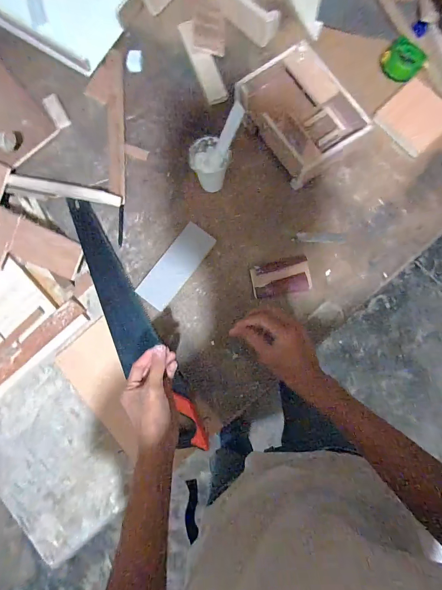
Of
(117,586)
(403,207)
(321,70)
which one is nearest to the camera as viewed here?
(117,586)

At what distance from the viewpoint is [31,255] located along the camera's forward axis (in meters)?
0.623

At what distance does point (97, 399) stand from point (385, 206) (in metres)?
0.687

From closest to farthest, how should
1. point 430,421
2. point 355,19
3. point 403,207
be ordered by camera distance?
point 403,207 < point 355,19 < point 430,421

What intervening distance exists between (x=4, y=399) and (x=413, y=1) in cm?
115.9

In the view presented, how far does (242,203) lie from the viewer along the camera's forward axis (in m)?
0.599

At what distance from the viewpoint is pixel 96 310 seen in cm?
64.2

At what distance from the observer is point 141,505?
1.228 feet

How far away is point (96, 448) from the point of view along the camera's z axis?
61.8 cm

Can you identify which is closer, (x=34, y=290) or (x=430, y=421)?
(x=34, y=290)

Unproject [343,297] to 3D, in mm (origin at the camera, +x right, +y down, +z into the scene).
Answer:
(229, 4, 575)

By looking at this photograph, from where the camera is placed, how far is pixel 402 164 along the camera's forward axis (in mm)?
599

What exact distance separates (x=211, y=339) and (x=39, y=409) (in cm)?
38.4

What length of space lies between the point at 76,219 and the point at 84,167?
0.111 meters

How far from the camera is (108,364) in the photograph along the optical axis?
2.106ft

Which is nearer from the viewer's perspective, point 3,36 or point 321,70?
point 321,70

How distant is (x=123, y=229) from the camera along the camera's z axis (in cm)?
60.3

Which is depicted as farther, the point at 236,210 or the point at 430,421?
the point at 430,421

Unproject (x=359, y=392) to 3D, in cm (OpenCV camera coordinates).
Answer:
(61.5, 43.2, 136.4)

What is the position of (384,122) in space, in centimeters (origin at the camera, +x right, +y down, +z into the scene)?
(32.5, -34.2, 61.0)

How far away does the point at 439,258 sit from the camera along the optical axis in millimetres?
1429

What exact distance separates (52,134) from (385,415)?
1.554 metres

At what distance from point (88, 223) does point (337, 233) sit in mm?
480
